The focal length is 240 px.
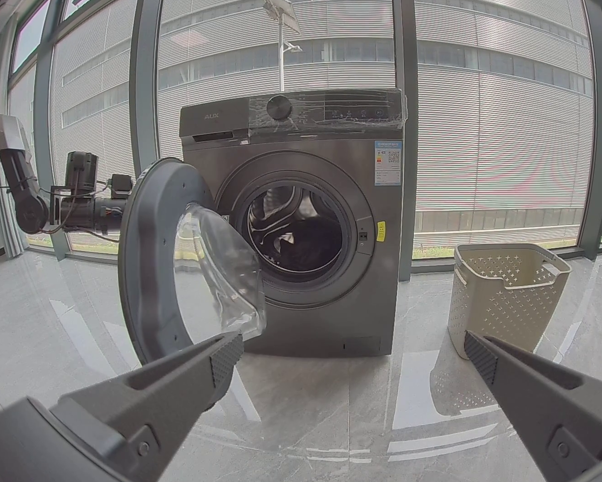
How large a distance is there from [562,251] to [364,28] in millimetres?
1950

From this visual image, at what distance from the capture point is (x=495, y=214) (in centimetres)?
107.6

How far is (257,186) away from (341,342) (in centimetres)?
56.0

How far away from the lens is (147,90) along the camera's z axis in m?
1.15

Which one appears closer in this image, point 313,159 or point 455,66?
point 313,159

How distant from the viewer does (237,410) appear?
64.8 cm

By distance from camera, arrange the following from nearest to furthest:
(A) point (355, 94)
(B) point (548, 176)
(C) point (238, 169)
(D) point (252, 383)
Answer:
(A) point (355, 94) → (C) point (238, 169) → (D) point (252, 383) → (B) point (548, 176)

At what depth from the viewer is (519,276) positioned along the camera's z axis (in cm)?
69.8

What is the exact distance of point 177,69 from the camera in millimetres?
1137

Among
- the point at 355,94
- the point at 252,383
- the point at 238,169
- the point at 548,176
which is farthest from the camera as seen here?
the point at 548,176

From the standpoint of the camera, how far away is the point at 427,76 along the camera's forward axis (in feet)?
2.82

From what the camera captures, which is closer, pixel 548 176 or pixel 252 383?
pixel 252 383

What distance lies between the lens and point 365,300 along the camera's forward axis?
679mm

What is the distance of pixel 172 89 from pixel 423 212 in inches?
63.89

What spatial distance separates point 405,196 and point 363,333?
666mm

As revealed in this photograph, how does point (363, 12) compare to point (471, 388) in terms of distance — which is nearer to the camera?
point (471, 388)

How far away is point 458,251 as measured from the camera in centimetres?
69.3

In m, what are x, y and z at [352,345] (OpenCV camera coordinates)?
(0.161, 0.353, 0.757)

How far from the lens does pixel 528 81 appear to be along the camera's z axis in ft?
2.39

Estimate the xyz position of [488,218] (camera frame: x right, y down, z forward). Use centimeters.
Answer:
(107.2, -10.9, 109.3)

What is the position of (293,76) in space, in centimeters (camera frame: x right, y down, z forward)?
(-7.0, -83.3, 105.0)

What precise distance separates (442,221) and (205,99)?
59.14 inches

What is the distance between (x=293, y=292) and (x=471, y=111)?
1.19m
